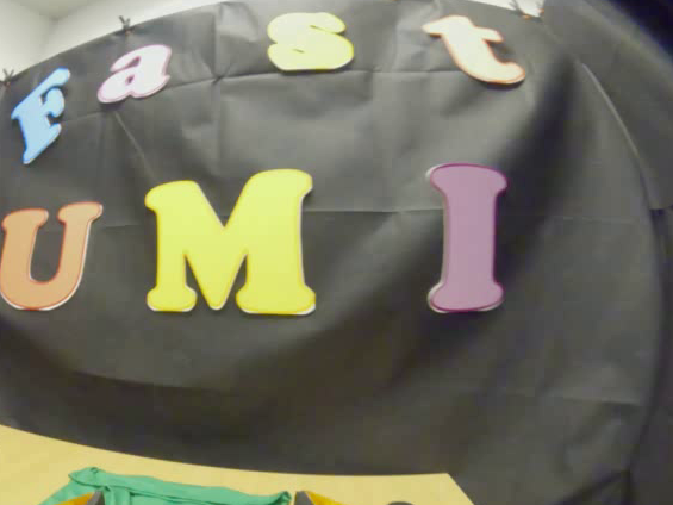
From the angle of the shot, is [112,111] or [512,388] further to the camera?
[112,111]

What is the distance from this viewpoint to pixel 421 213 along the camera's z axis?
685 mm

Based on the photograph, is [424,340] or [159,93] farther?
[159,93]

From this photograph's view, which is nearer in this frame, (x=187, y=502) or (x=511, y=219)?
(x=187, y=502)

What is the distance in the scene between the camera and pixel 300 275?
69.2 centimetres

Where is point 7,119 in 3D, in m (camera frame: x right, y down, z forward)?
(-0.997, -0.602, 0.858)

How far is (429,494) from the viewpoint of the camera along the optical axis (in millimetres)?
564

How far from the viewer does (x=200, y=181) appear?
29.26 inches

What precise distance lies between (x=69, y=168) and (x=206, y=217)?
44.7cm

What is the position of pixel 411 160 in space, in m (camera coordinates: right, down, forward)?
(0.156, -0.204, 0.719)

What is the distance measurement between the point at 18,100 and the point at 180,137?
77.5 centimetres

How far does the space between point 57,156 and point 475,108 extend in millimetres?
1030

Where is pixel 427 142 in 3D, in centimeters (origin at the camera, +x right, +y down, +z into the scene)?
(19.5, -25.2, 72.7)

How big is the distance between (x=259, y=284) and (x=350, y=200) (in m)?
0.247

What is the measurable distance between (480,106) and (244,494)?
0.979 metres

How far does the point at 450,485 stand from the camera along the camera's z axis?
23.85 inches

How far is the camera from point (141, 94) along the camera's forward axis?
0.806 m

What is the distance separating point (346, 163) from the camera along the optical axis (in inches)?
28.73

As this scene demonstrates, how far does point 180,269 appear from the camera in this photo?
2.312 feet

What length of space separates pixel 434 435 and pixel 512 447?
0.176m

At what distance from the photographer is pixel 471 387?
0.657 meters
